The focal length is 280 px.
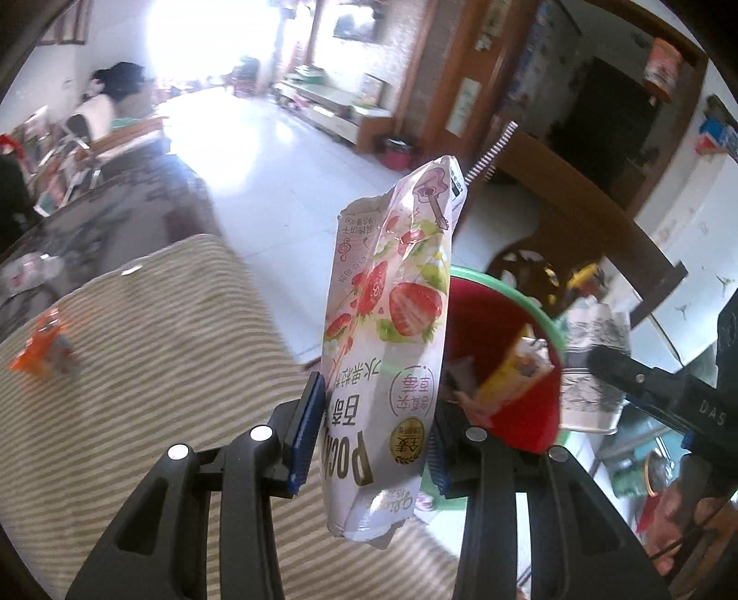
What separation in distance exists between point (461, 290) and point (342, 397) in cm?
26.3

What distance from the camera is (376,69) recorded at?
196.2 cm

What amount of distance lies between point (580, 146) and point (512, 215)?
1.583 m

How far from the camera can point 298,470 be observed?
0.069 metres

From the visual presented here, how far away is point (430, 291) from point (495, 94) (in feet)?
7.048

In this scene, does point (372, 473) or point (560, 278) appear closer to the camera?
point (372, 473)

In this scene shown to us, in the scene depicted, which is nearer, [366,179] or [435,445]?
[435,445]

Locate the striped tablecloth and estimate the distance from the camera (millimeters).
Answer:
[162,346], 226 millimeters

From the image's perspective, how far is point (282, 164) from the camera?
1.911 metres

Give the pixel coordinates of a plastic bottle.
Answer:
(28, 273)

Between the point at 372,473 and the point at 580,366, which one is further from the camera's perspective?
the point at 580,366

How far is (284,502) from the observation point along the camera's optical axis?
17.7 cm

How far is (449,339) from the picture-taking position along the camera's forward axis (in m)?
0.366

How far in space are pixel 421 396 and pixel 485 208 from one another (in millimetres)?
2353

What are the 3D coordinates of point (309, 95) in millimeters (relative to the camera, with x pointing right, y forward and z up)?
(-634, 2331, 2288)

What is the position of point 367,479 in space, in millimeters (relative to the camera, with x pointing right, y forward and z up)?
(-1, 75, -51)

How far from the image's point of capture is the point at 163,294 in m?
0.260

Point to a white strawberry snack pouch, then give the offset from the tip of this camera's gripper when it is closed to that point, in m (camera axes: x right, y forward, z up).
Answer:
(392,333), offset (0.008, -0.042, 0.028)

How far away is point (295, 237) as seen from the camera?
1.440 meters

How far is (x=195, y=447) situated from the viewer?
18.5 cm

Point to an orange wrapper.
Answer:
(44,351)
